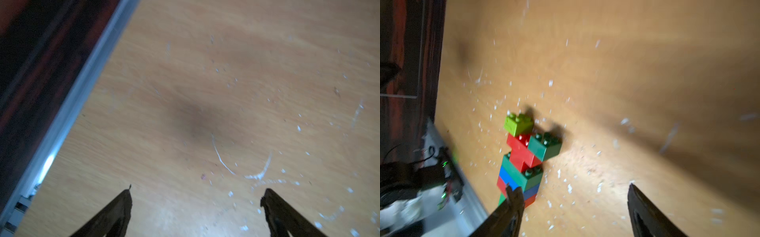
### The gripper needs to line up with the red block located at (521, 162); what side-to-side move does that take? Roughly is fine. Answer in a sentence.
Lining my fingers up with the red block located at (521, 162) takes a sideways move of 3in to the left.

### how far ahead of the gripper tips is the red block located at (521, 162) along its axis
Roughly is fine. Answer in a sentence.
The axial distance from the jaws to the red block located at (521, 162) is 3in.

